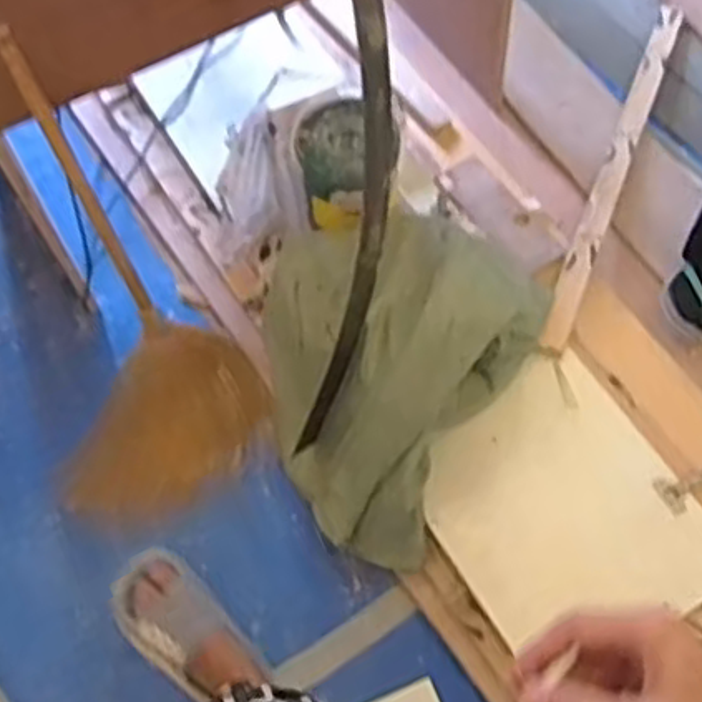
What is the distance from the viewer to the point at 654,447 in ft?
5.127

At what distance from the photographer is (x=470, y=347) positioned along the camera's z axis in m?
1.385

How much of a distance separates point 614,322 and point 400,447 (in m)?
0.518

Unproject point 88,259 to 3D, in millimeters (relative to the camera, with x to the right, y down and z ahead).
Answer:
(-496, -173, 1819)

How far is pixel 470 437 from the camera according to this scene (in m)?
1.562

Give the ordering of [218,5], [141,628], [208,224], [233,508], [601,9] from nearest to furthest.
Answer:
[141,628]
[218,5]
[233,508]
[208,224]
[601,9]

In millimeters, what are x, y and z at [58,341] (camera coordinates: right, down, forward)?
(-563, -20, 1861)

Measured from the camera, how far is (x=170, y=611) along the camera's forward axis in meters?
1.294

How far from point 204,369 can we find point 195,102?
60.7 centimetres

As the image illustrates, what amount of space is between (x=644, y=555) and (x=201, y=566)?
71.5 centimetres

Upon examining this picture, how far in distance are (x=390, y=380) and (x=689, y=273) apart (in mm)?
639

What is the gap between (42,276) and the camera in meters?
1.935

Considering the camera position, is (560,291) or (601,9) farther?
(601,9)

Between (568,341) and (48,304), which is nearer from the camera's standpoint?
(568,341)

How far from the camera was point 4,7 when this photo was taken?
4.143 feet

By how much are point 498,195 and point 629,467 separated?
59.8cm

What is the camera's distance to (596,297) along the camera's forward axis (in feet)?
5.802

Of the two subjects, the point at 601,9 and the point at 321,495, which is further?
the point at 601,9

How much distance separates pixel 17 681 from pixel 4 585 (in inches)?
6.57

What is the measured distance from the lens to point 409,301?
143.9cm

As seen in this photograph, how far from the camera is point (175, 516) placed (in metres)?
1.710

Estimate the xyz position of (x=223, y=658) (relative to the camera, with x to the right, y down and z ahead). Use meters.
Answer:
(-0.169, 0.407, 1.293)

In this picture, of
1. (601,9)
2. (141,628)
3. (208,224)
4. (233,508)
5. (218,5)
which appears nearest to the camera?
(141,628)
